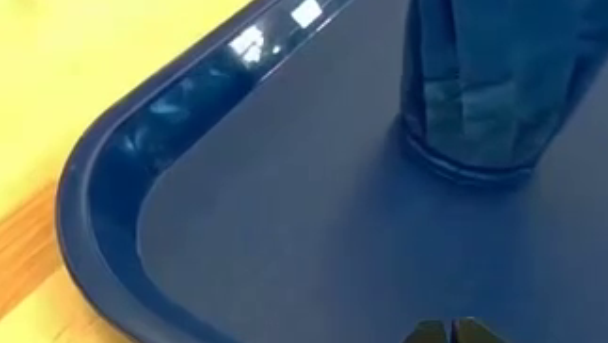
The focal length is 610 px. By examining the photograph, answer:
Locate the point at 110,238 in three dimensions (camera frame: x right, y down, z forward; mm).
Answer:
(-62, 22, 208)

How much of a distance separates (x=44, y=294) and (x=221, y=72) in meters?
0.110

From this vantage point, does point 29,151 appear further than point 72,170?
Yes

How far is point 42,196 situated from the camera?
9.18 inches

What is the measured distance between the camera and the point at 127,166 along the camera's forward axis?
228 mm

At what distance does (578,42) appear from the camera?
18.5 centimetres

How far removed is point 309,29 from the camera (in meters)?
0.307

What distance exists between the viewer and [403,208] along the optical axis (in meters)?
0.243

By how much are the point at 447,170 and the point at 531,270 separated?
0.054 m

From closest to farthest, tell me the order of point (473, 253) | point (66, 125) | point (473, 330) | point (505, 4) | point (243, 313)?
point (473, 330)
point (505, 4)
point (243, 313)
point (473, 253)
point (66, 125)

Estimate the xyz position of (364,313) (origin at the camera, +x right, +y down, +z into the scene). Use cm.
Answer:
(2.1, 5.0, 21.0)

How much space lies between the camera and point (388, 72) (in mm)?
296

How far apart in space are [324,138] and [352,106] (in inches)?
0.99

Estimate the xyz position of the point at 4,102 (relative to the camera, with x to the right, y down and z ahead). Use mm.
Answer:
(-116, -26, 262)

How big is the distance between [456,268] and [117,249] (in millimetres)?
120

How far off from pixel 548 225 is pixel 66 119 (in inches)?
7.85

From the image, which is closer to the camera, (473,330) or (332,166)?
(473,330)

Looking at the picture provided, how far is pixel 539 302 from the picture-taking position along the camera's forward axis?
21.8 centimetres

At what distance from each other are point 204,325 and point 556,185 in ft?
0.529

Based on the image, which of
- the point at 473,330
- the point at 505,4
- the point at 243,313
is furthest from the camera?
the point at 243,313

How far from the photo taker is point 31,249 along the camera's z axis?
218mm

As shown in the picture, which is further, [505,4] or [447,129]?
[447,129]

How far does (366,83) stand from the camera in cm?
28.9
